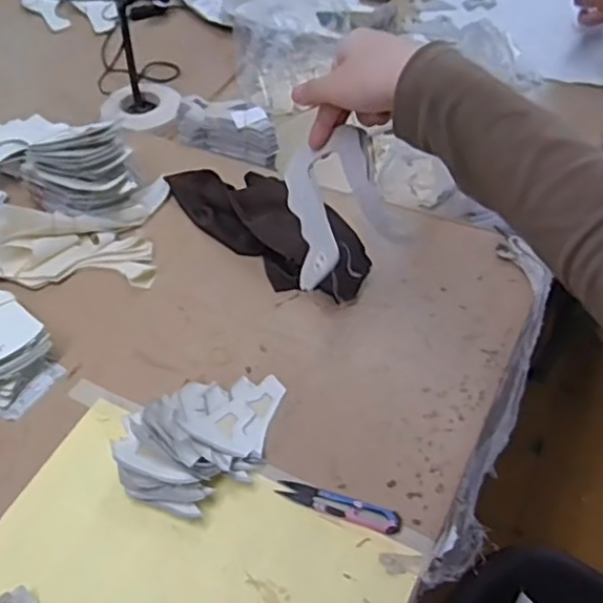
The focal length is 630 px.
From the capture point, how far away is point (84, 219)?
26.51 inches

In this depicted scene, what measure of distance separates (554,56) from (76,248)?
0.797 meters

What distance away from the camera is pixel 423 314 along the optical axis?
2.127 feet

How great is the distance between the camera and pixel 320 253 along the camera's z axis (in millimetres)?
527

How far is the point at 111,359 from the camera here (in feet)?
1.927

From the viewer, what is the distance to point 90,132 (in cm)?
66.0

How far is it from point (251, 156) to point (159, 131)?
0.139 meters

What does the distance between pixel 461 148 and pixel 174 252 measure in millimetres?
344

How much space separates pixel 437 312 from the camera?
2.132 feet

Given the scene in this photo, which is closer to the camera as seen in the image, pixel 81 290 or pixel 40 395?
pixel 40 395

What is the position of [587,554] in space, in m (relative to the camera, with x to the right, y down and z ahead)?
(0.568, 0.510, 1.283)

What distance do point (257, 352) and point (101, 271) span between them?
0.642 feet

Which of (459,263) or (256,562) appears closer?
(256,562)

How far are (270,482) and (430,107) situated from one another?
0.298 m

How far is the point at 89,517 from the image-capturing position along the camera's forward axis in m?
0.477

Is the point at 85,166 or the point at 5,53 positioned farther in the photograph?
the point at 5,53

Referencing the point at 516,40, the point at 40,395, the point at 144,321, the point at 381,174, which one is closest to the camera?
the point at 40,395

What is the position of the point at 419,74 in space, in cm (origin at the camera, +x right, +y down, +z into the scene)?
(6.9, -13.6, 42.1)

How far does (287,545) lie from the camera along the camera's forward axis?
1.546 ft

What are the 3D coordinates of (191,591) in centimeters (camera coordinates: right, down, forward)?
(-8.2, 22.0, 44.3)

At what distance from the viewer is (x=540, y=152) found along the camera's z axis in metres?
0.400

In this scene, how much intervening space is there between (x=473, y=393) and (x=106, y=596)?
1.176 ft

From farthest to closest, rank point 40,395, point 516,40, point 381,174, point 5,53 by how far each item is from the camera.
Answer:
point 516,40, point 5,53, point 381,174, point 40,395
